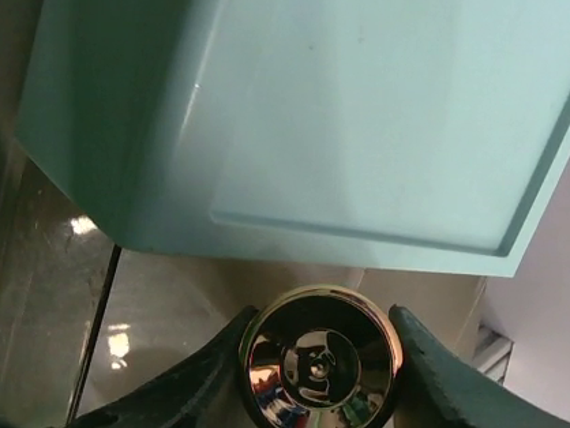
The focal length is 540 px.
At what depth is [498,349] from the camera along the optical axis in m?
0.44

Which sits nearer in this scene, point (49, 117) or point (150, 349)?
point (49, 117)

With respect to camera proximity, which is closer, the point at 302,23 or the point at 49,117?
the point at 302,23

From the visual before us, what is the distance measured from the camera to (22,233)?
16.3cm

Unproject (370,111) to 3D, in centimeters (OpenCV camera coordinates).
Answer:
(1.9, -2.3, 12.0)

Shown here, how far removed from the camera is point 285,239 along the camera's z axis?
0.12 meters

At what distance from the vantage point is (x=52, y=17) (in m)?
0.14

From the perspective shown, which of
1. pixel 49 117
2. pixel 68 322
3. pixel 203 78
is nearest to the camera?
pixel 203 78

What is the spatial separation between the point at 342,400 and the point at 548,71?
0.12 metres

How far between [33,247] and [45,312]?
24mm

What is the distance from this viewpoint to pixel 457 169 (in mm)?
152

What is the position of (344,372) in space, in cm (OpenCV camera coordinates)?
(1.2, 3.1, 10.3)

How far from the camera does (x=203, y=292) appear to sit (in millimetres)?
213

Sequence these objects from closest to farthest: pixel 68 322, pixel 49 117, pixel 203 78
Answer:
pixel 203 78
pixel 49 117
pixel 68 322

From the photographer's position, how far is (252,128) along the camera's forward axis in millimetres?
102

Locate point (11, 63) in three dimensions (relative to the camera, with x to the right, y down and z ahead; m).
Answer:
(-0.069, -0.038, 0.145)

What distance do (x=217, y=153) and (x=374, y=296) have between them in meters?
0.20

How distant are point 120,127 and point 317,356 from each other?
5.6cm

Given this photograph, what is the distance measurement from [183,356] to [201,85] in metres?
0.15

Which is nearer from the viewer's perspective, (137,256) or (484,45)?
(484,45)

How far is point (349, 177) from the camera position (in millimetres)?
124

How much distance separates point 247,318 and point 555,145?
12.7 centimetres

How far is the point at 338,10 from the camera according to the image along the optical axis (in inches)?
4.09
